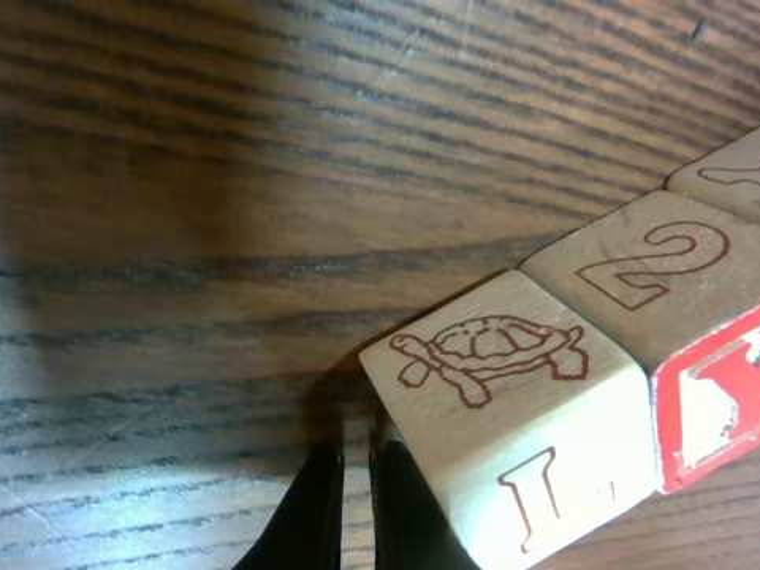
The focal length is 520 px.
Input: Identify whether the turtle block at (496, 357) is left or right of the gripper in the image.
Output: Right
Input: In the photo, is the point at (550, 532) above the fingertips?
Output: No
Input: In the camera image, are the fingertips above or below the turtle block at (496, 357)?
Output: Below
